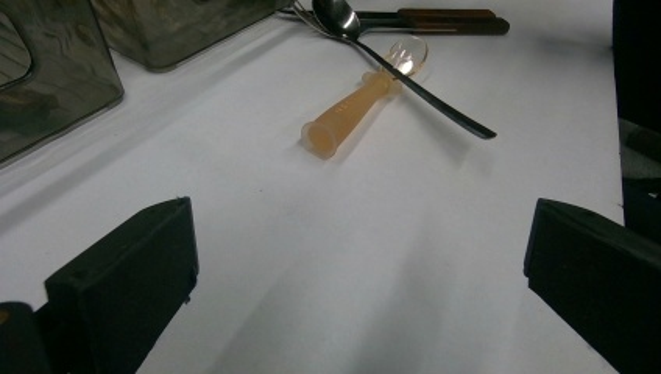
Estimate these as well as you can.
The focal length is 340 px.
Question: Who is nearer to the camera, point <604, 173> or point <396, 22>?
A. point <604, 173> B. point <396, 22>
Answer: A.

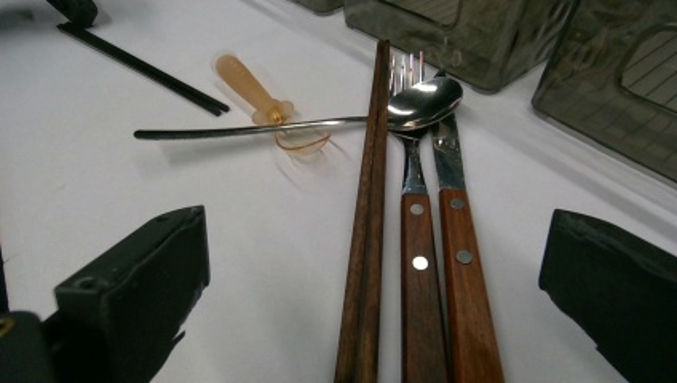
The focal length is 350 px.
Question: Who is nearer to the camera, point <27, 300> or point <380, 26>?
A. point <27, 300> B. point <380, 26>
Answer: A.

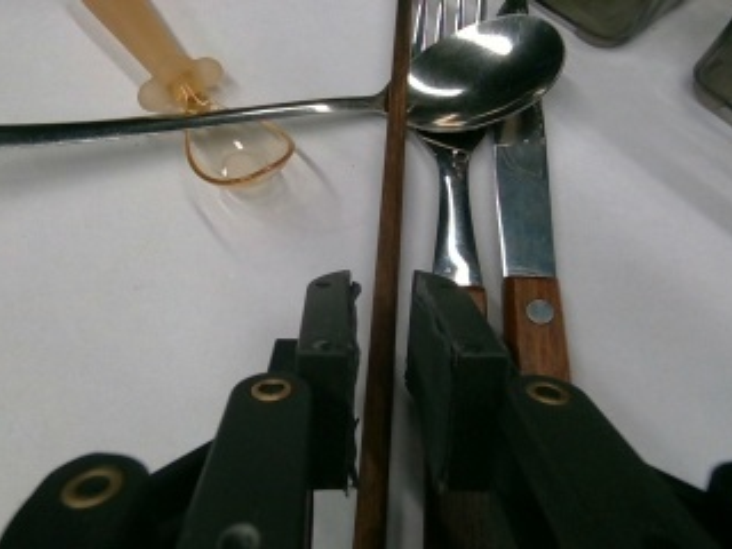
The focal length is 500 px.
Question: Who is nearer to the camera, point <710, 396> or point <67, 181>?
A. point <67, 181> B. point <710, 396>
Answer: B.

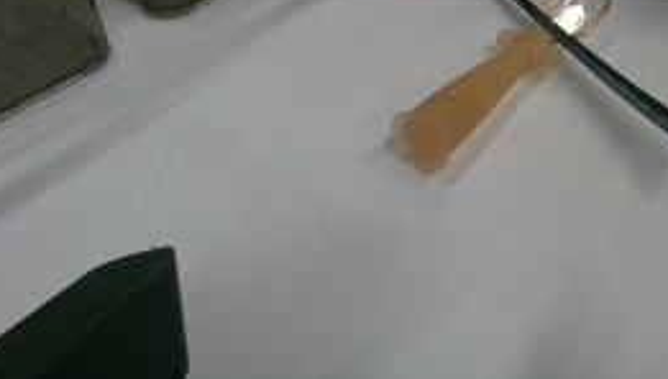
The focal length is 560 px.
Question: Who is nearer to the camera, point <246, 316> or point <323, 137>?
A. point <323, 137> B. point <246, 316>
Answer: B.

